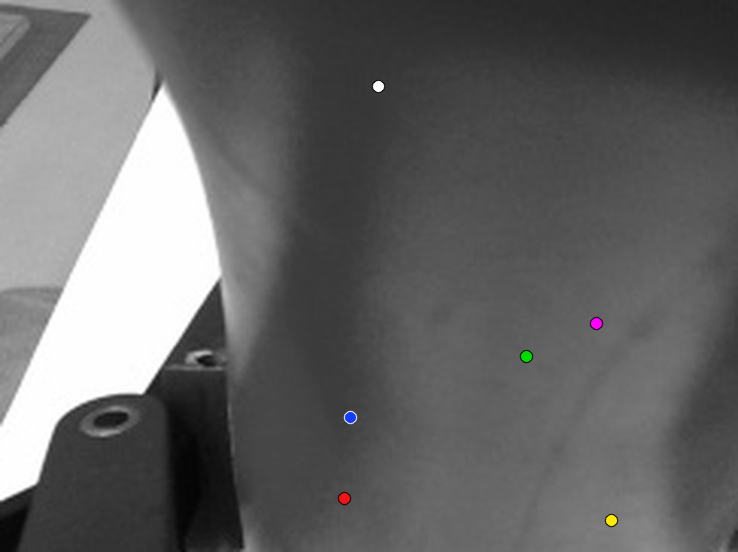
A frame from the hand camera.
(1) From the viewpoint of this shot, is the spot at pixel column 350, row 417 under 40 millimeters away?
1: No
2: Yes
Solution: 1
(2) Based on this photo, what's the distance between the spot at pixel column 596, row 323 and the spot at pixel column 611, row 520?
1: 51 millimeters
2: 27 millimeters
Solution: 2
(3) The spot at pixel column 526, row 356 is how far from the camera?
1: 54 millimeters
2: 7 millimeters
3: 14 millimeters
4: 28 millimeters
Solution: 1
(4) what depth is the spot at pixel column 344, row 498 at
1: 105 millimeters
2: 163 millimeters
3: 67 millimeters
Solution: 3
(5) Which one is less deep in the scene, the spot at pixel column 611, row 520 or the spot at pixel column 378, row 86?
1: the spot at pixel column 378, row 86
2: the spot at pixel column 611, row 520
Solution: 1
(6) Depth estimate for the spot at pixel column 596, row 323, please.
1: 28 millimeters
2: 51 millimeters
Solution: 2
